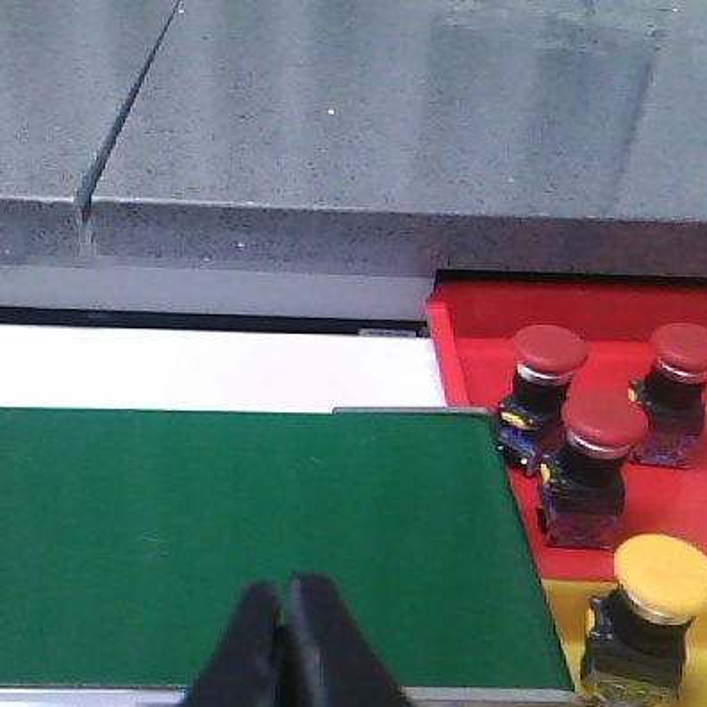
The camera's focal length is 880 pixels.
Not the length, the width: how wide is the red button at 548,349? About 3.5 centimetres.
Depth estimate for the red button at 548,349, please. About 44.7 centimetres.
